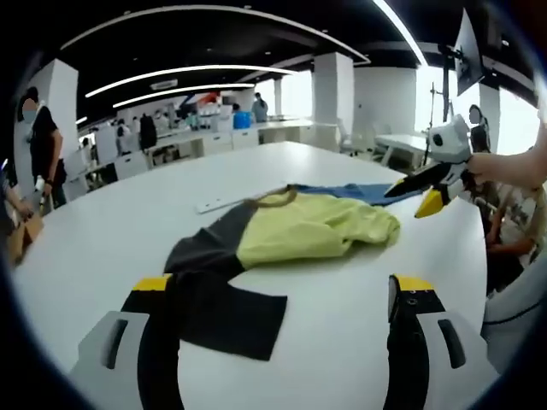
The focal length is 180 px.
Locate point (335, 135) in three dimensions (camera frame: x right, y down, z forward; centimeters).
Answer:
(105.2, -129.1, 325.2)

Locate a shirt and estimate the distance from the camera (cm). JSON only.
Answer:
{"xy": [291, 236], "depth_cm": 27.0}

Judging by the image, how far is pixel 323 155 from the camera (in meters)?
0.846

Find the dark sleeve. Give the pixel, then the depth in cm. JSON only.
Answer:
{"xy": [217, 299], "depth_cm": 19.4}

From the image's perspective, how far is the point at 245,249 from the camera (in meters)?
0.259

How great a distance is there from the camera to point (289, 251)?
0.827ft

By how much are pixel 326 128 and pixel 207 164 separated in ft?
9.587

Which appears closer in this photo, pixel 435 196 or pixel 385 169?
pixel 435 196

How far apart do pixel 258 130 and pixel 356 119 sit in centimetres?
313.9

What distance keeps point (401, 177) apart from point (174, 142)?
7.552 feet

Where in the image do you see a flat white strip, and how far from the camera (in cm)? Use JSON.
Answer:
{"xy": [223, 202], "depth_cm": 43.0}

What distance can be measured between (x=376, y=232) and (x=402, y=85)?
4691 millimetres

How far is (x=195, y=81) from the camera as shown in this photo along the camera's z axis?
14.382 ft

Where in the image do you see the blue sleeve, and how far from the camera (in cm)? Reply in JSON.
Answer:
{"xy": [360, 193], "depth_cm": 45.5}

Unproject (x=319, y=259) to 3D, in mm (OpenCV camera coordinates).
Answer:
(58, 88, 265)

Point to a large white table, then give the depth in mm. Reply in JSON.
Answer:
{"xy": [128, 231], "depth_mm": 315}

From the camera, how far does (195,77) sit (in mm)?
4120

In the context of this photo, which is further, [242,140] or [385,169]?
[242,140]

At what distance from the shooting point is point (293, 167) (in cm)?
66.5

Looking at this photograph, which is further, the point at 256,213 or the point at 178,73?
the point at 178,73

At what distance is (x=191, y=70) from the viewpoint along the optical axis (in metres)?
3.540

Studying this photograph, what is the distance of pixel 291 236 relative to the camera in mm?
270
